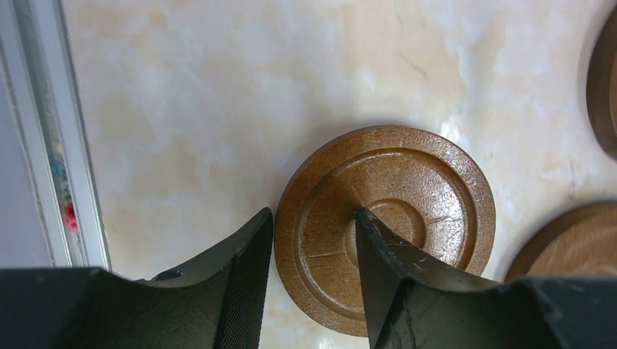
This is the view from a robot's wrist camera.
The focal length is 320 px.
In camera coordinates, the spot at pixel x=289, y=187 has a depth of 14.2cm.
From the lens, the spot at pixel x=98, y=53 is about 12.9cm away.
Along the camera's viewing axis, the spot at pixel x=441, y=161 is 14.3cm out.
